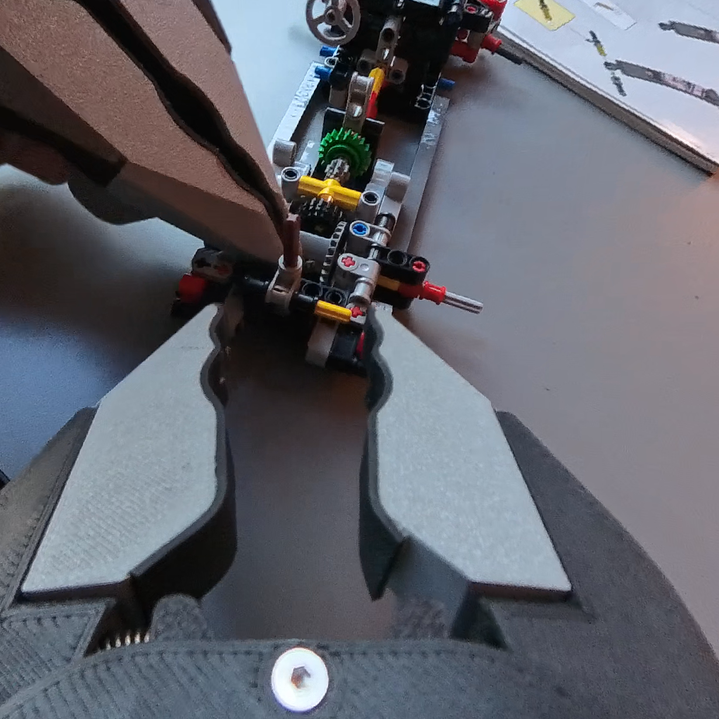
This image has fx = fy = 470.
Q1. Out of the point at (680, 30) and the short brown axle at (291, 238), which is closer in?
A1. the short brown axle at (291, 238)

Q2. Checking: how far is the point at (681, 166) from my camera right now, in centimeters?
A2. 26.3cm

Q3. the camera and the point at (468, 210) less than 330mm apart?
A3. yep

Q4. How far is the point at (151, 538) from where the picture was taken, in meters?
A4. 0.065m

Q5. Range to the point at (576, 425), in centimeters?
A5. 18.7cm

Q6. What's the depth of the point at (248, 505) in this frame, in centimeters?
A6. 15.0cm

